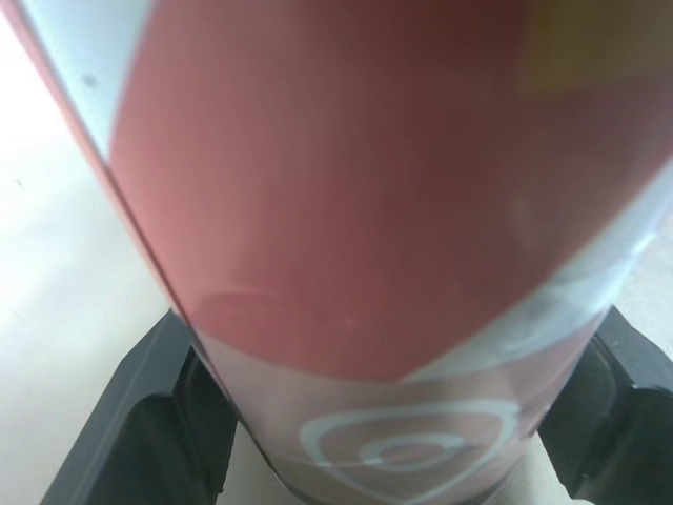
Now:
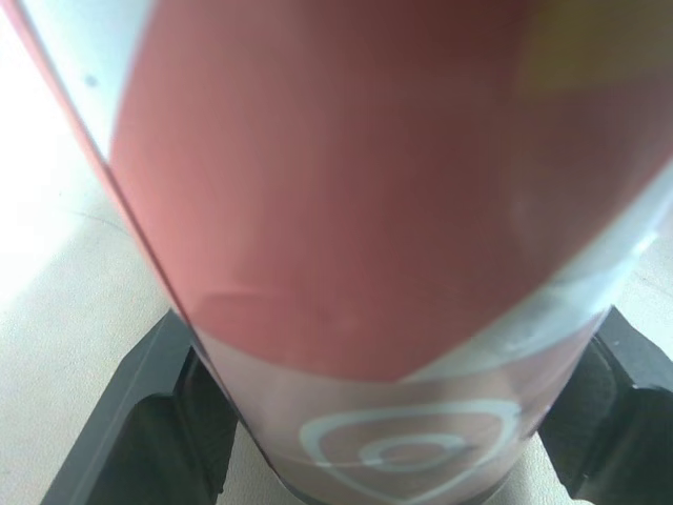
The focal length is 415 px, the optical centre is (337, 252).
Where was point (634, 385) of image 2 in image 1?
on the gripper
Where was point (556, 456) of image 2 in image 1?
on the gripper
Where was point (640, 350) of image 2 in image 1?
on the gripper
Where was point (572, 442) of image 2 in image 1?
on the gripper
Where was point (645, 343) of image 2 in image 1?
on the gripper
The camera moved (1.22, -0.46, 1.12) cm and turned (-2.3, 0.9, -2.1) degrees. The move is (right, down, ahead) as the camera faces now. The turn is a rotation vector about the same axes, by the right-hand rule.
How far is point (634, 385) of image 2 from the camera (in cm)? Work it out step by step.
Match in image 1: it moves with the camera, so can't triangulate
Estimated depth ≈ 5.7 cm
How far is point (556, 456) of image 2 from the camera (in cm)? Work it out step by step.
Match in image 1: it moves with the camera, so can't triangulate
Estimated depth ≈ 6.7 cm
